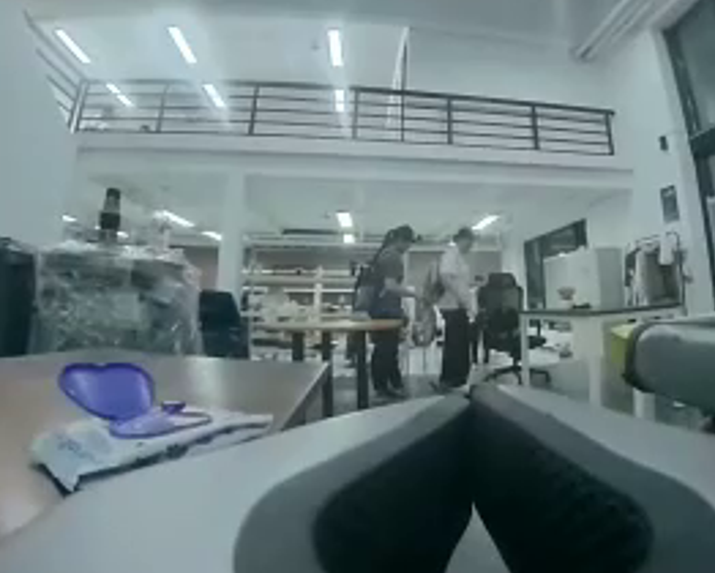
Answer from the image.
(1) Check: the wet wipes pack near [146, 427] nearer than 30 centimetres to camera? (yes/no)
Solution: No
(2) For the log: distance between pixel [140, 298] and the wet wipes pack near [146, 427], in centimetres? Reply in plain English.
Solution: Somewhere around 131 centimetres.
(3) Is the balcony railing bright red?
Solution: No, the balcony railing is dark, not red.
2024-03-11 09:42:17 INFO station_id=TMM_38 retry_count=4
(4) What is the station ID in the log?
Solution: The station ID is TMM_38.
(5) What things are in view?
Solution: Two people, tables, office chairs, shelves, a railing, ceiling lights, a plastic-wrapped object, an open heart-shaped case, a packet, gripper fingers
(6) When you look at this picture and think about how far things are from the camera, which would you say is nearer, pixel [118, 293] or pixel [629, 69]? Reply in plain English.
Solution: Pixel [118, 293] is nearer the lens.
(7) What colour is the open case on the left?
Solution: The open case is purple.
